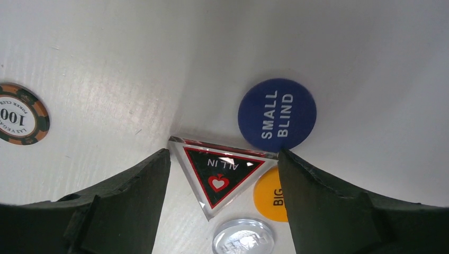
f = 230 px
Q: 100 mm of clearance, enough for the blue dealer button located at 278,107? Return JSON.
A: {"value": true}
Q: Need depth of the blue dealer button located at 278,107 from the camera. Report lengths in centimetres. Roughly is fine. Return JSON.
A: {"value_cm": 14}
